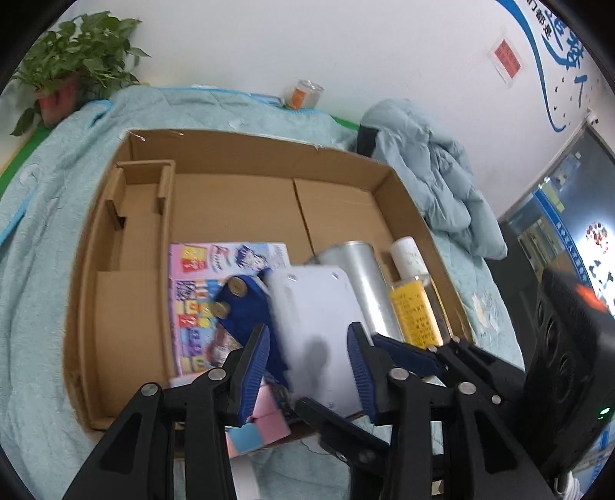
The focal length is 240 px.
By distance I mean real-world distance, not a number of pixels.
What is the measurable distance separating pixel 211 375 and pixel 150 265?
0.186 metres

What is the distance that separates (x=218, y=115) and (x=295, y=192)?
1.146ft

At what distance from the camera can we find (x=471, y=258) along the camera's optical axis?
0.609 m

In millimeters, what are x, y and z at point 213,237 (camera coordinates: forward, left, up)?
(304, 127, 39)

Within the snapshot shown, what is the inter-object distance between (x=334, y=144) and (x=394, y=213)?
1.020ft

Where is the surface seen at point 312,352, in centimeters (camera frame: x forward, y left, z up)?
(15.9, -0.4, -6.1)

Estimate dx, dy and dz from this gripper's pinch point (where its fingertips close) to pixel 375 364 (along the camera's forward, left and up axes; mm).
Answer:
(-48, -26, -3)

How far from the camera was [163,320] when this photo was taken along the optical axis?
0.177 metres

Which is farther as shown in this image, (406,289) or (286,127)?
(286,127)

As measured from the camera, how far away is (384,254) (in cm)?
42.1

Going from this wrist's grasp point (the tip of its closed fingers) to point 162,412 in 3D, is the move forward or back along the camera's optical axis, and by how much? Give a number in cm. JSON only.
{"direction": "back", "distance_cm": 7.4}

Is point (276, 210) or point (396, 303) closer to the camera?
point (396, 303)

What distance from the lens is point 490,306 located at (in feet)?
1.702

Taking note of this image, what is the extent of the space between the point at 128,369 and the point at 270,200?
318 millimetres

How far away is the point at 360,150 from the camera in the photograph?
0.595 m

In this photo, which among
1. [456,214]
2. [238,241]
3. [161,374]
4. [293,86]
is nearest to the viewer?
[161,374]

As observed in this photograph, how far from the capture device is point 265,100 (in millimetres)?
621

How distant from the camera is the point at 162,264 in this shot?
193mm

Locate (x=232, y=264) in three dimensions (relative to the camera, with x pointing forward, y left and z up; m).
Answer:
(0.250, 0.081, 0.002)

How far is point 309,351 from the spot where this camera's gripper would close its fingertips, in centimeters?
3.8

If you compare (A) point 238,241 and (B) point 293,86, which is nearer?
(A) point 238,241

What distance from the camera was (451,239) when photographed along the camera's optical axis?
23.61 inches

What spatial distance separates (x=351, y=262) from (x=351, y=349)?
151mm

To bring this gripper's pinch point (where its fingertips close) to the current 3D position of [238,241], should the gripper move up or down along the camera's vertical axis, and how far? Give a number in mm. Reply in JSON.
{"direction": "up", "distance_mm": 68}

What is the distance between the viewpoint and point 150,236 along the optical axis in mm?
222

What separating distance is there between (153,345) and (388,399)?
0.194 m

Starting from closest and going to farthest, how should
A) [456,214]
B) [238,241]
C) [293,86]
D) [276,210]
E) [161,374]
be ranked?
[161,374], [238,241], [276,210], [456,214], [293,86]
